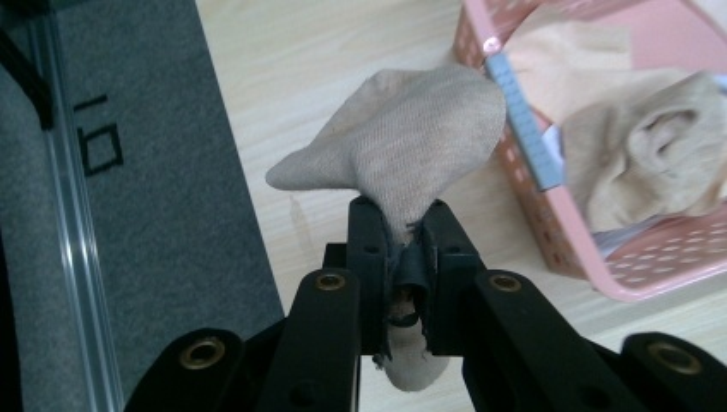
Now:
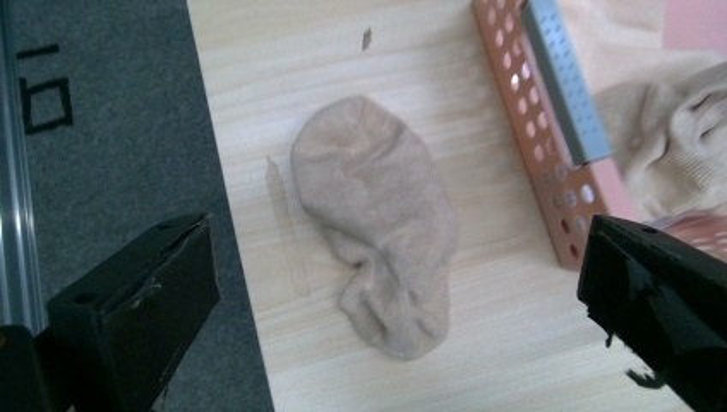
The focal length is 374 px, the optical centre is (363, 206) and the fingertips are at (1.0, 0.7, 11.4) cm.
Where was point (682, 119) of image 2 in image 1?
[638, 138]
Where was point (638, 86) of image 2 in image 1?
[603, 109]
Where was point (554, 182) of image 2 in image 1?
[533, 200]
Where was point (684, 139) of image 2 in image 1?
[641, 157]
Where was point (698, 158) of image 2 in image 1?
[653, 173]
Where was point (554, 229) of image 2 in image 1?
[540, 238]
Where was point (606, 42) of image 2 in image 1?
[577, 67]
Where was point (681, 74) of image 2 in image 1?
[645, 92]
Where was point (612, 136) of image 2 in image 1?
[586, 154]
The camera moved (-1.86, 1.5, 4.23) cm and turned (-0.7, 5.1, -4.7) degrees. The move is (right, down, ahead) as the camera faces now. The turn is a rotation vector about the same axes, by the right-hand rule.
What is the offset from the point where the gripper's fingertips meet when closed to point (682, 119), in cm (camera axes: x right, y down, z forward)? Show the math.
Match in image 1: (638, 138)
Lens distortion: small
Without the rotation = (638, 138) rotated by (0.7, -5.1, 4.7) degrees = (595, 158)
Shift in x = 595 - 682 = -87 px
Pixels from centre = 595 - 363 = 232 px
Depth = (focal length · move right - pixels from centre · move ahead) / shift = (374 · (-1.86) - 232 · 4.23) / (-87) = (-695.64 - 981.36) / (-87) = -1677 / (-87) = 19.3 cm
Right of the camera ≈ 16.7 cm
Down from the camera ≈ -4.6 cm
Offset = (right, down, depth) - fingertips = (16.7, -4.6, 19.3) - (1.0, 0.7, 11.4) = (15.7, -5.3, 7.9) cm
Between the fingers? no
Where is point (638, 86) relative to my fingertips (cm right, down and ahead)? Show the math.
Match in image 1: (603, 109)
Lens distortion: small
Without the rotation = (603, 109) rotated by (0.7, -5.1, 4.7) degrees = (566, 127)
Shift in x = 566 - 638 = -72 px
Pixels from centre = 566 - 363 = 203 px
Depth = (focal length · move right - pixels from centre · move ahead) / shift = (374 · (-1.86) - 203 · 4.23) / (-72) = (-695.64 - 858.69) / (-72) = -1554.33 / (-72) = 21.6 cm
Right of the camera ≈ 16.1 cm
Down from the camera ≈ -7.0 cm
Offset = (right, down, depth) - fingertips = (16.1, -7.0, 21.6) - (1.0, 0.7, 11.4) = (15.1, -7.7, 10.2) cm
Between the fingers? no
